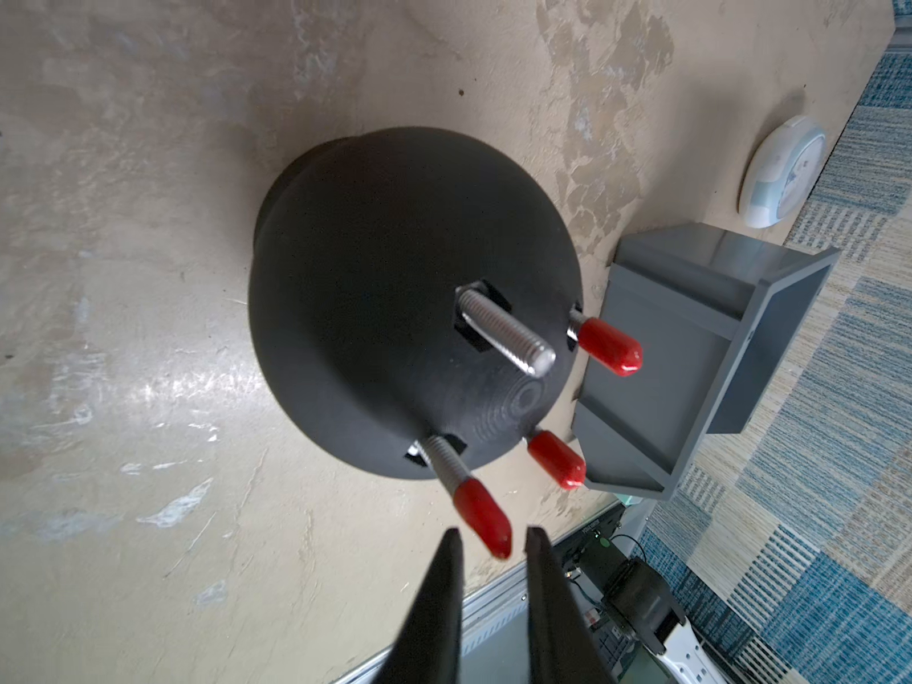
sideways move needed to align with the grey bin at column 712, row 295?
right 14.7 centimeters
